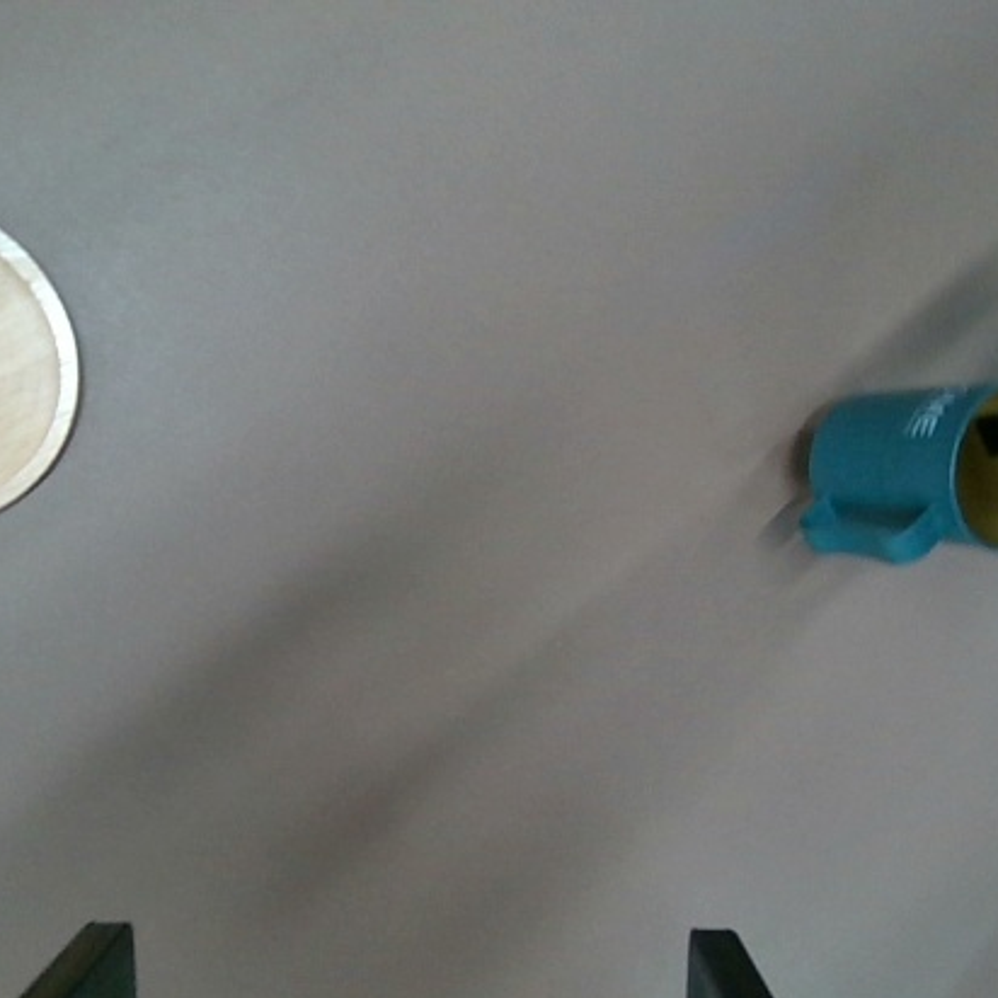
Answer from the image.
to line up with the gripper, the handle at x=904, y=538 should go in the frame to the left.
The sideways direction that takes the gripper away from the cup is left.
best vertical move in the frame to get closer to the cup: up
